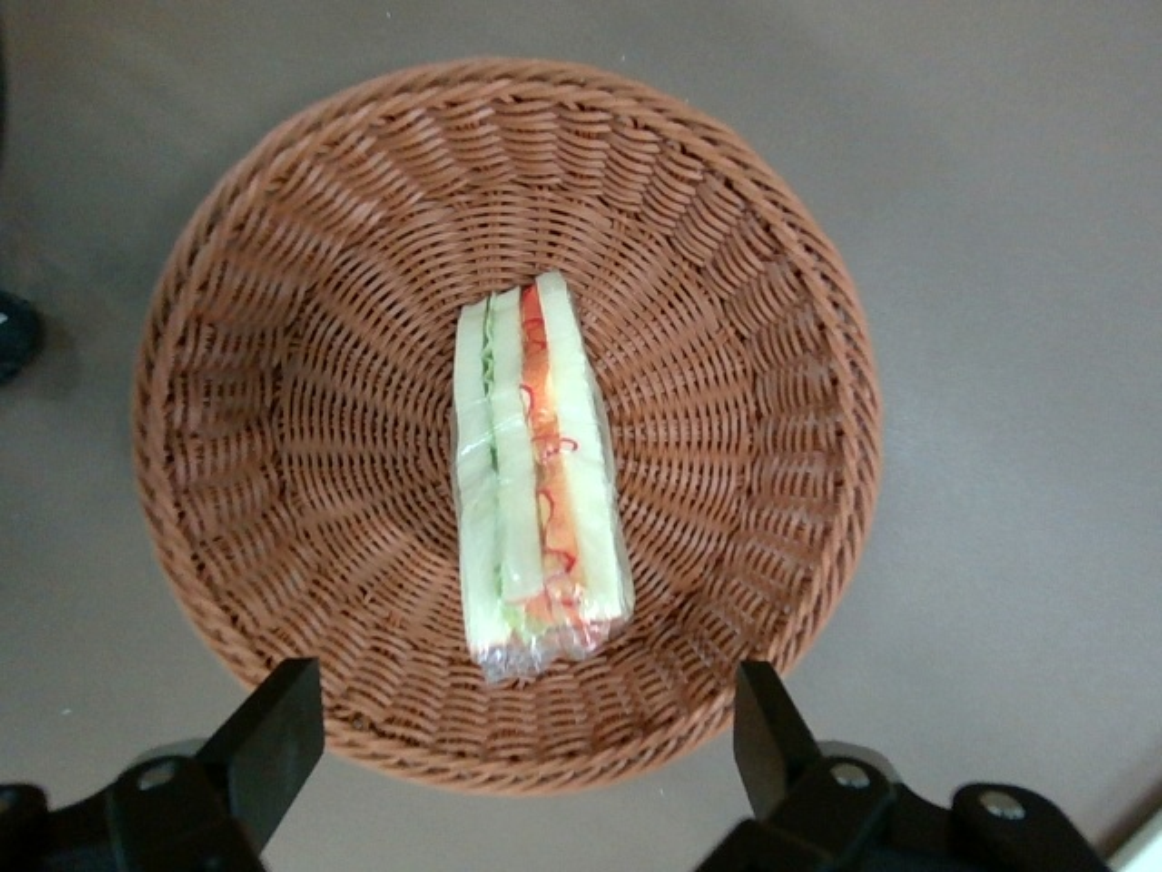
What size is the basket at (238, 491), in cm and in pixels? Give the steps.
Physical size ≈ 29.0 cm
Edges: (135, 426), (879, 426)
Apparent size = 879 − 135 = 744 px
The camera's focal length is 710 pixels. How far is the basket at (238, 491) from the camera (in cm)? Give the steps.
Distance = focal length × physical size ÷ apparent size = 710 × 29.0 ÷ 744 = 27.7 cm
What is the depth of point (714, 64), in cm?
30.6
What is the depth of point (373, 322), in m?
0.31
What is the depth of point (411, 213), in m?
0.30
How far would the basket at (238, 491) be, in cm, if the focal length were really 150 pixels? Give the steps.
Distance = focal length × physical size ÷ apparent size = 150 × 29.0 ÷ 744 = 5.8 cm
